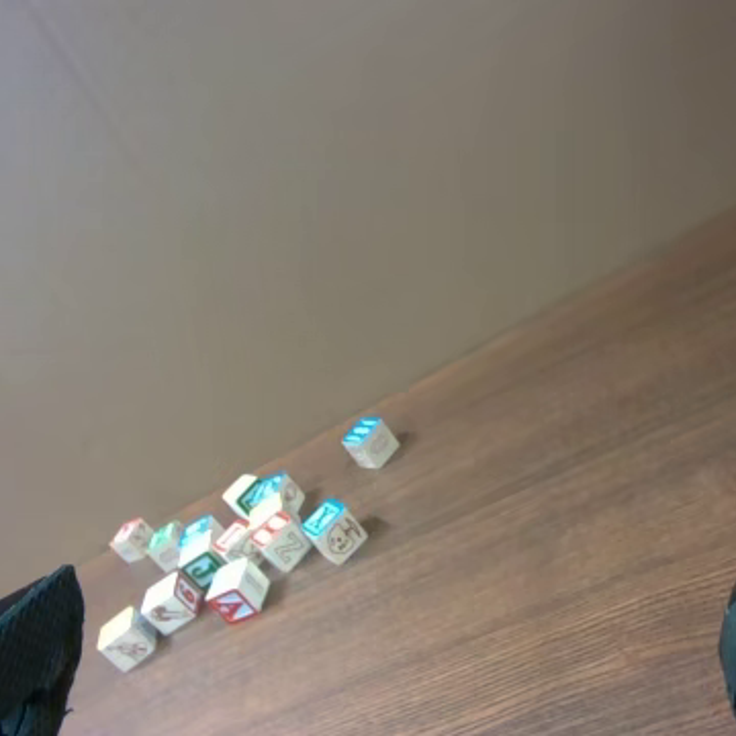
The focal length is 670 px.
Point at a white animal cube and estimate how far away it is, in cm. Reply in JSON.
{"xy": [125, 645], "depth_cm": 50.6}
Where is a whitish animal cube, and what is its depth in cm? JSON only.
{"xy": [238, 591], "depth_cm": 46.5}
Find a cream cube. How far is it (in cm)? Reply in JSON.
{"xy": [170, 606], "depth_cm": 51.3}
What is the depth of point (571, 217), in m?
0.583
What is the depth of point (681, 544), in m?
0.315
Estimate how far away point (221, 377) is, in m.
0.660
